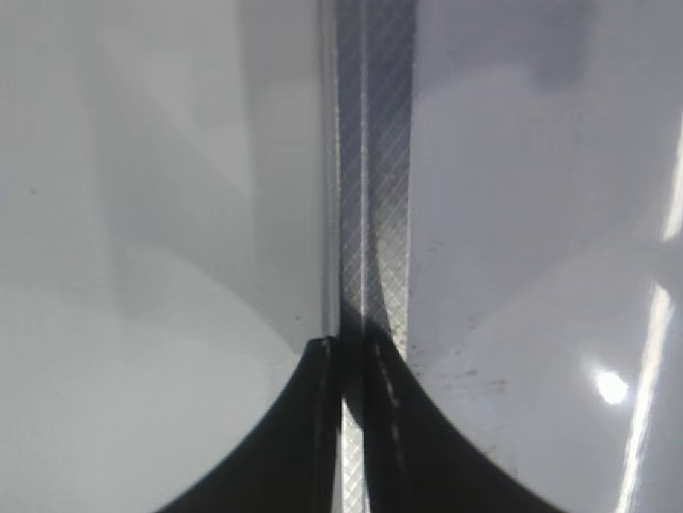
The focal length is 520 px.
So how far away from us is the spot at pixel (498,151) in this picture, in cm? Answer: 12.1 cm
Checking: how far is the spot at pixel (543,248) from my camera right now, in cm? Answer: 13.0 cm
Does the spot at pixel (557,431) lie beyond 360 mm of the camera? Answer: No
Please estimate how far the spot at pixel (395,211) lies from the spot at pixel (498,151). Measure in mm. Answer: 28 mm
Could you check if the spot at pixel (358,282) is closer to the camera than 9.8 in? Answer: Yes
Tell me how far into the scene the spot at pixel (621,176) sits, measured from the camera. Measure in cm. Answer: 12.8 cm
